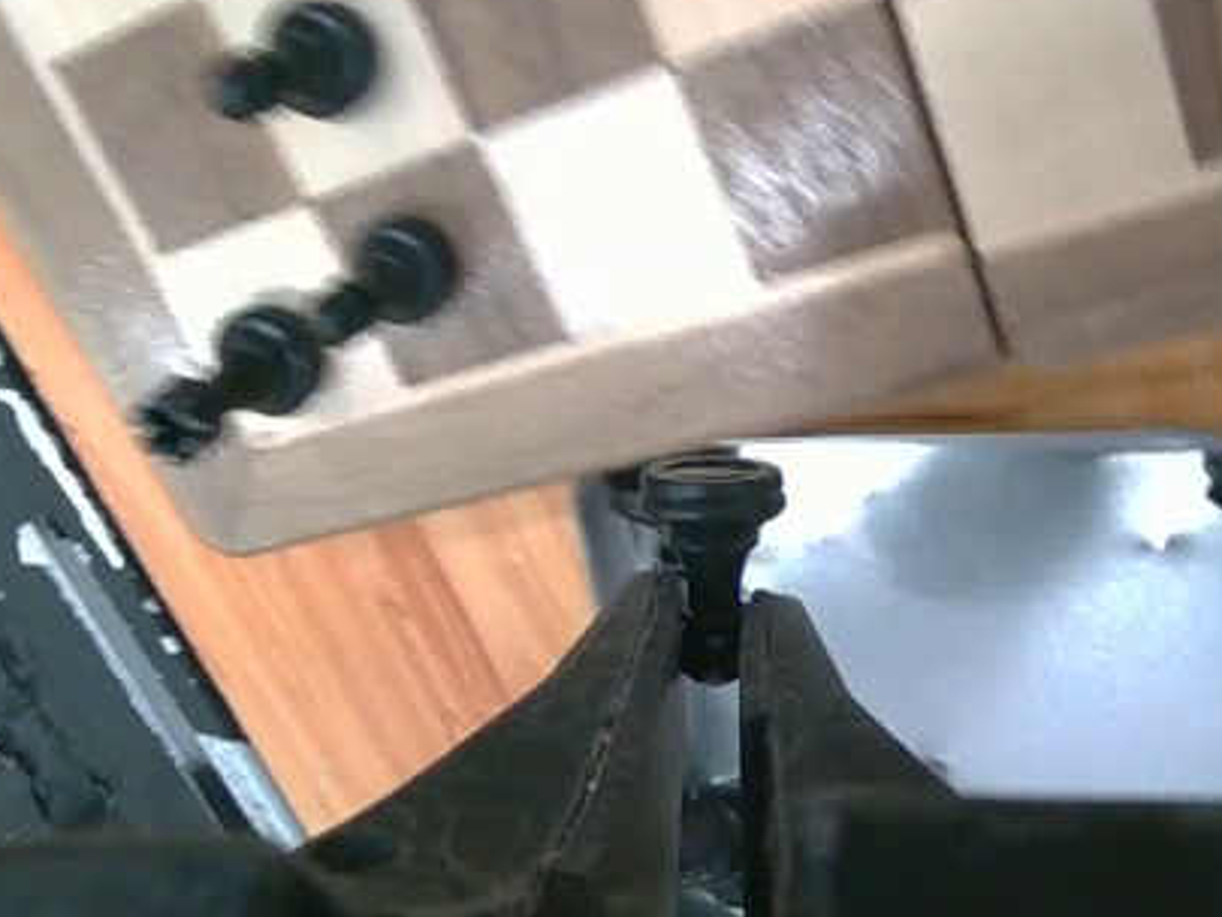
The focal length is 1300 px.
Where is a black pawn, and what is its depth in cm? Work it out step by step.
Position in the image: (312, 70)
Opposite edges: (291, 11), (295, 110)
Size in the image = sqrt((295 - 291)^2 + (110 - 11)^2) = 99 px
Real size ≈ 1.3 cm
Depth = focal length * real size / size in the image = 1300 * 1.3 / 99 = 17.1 cm
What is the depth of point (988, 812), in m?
0.034
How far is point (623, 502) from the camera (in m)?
0.210
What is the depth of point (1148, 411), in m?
0.196
